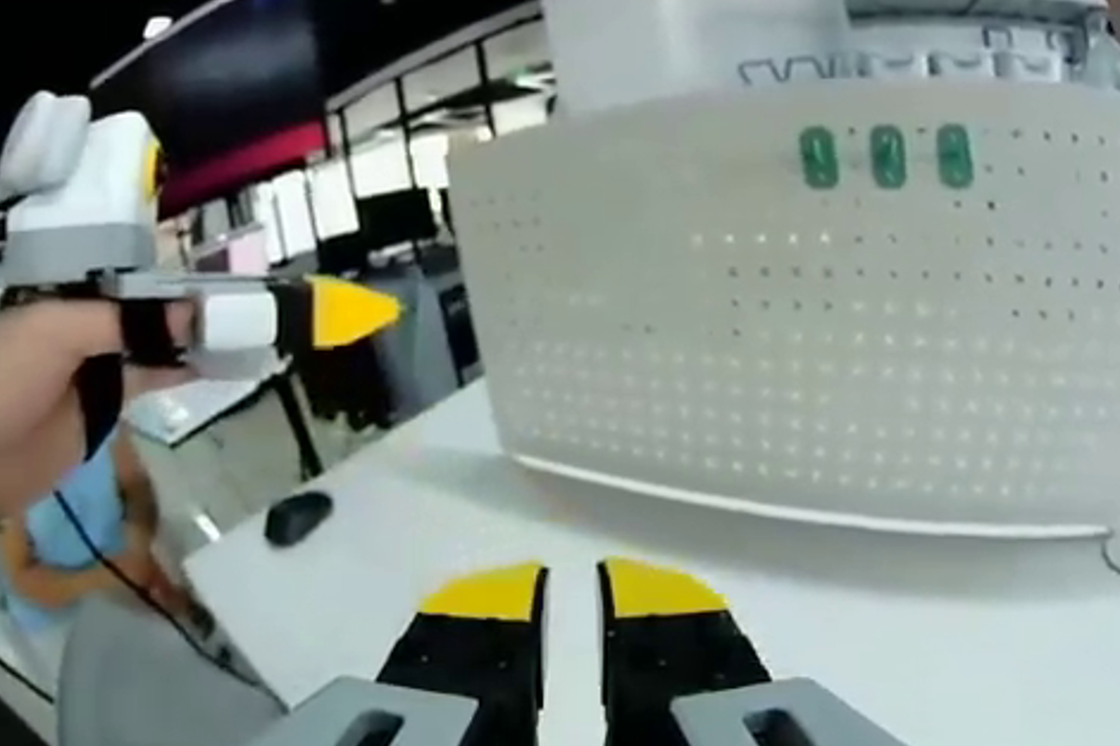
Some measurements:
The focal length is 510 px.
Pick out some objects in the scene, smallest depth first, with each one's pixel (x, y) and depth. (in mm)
green plastic hook: [954, 151], 257 mm
green plastic hook: [887, 146], 285 mm
green plastic hook: [818, 146], 313 mm
black computer mouse: [289, 520], 481 mm
black monitor: [213, 258], 801 mm
black monitor: [344, 253], 2853 mm
black monitor: [394, 218], 3006 mm

